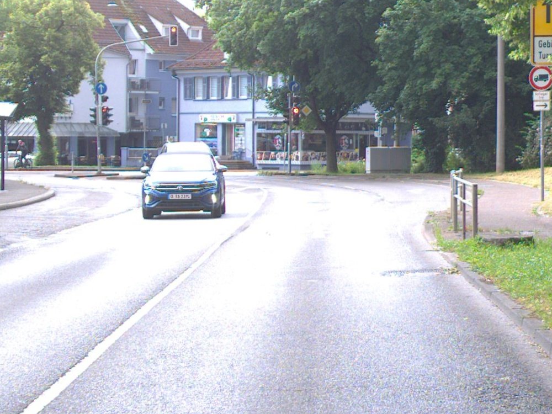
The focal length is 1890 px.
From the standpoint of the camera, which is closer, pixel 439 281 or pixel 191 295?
pixel 191 295

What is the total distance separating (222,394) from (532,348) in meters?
3.51

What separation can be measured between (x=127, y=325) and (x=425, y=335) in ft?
8.99

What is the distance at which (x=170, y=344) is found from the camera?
14875 millimetres

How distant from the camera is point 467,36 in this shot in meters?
77.3

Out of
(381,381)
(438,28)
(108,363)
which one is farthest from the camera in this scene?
(438,28)

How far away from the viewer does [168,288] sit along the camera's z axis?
21.0 metres

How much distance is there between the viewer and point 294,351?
14.3 metres

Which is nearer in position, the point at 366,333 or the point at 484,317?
the point at 366,333

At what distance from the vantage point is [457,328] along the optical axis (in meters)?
16.1

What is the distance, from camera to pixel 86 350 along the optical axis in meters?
14.5

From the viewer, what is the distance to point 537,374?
1277cm

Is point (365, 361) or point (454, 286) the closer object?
point (365, 361)

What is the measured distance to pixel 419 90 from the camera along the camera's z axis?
79429 millimetres

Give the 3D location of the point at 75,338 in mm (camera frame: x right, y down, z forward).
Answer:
(-1620, 1055, 15403)

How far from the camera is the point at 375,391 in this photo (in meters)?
12.0

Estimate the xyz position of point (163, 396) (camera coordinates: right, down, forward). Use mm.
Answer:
(-701, 1167, 11802)

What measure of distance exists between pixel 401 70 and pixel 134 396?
66162 millimetres

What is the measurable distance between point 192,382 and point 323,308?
232 inches

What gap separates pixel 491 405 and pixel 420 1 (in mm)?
68166

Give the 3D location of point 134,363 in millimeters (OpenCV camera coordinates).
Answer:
(-1000, 1101, 13470)

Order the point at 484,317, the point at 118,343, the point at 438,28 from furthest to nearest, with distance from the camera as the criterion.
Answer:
1. the point at 438,28
2. the point at 484,317
3. the point at 118,343

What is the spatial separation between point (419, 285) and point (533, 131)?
57.5m
